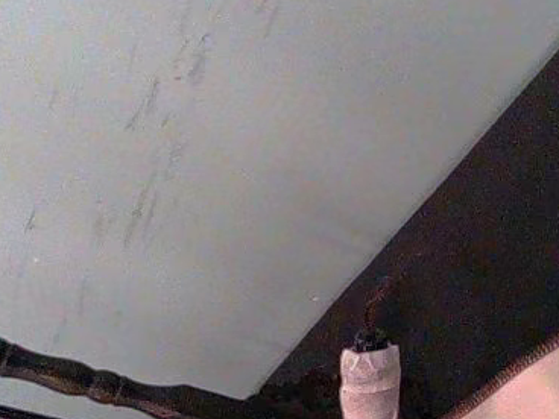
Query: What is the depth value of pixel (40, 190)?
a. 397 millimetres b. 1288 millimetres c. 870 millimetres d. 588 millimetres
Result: a.
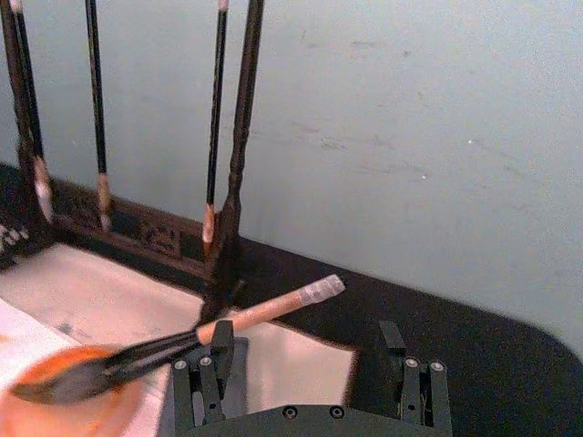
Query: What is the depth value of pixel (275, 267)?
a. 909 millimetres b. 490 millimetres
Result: b.
